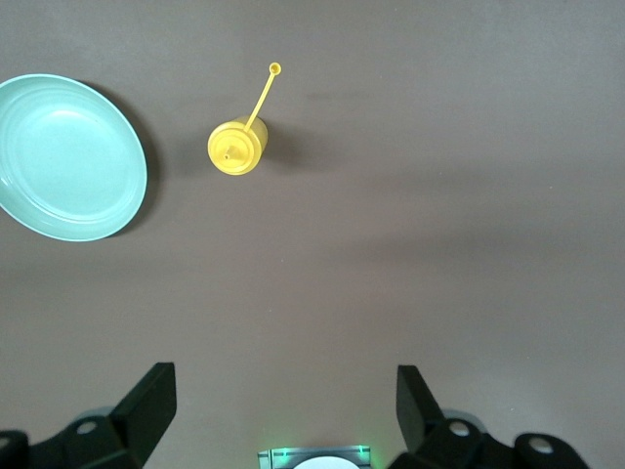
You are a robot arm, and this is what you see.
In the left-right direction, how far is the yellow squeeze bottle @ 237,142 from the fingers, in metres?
Left: 0.055m
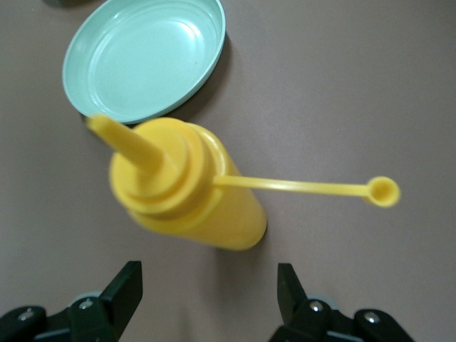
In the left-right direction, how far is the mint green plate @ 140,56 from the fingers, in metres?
Left: 0.095m
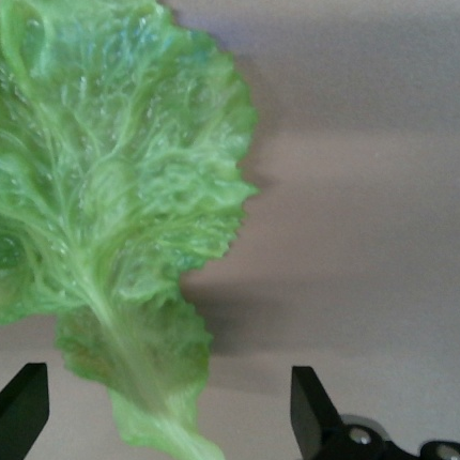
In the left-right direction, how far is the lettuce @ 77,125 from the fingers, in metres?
Left: 0.025m
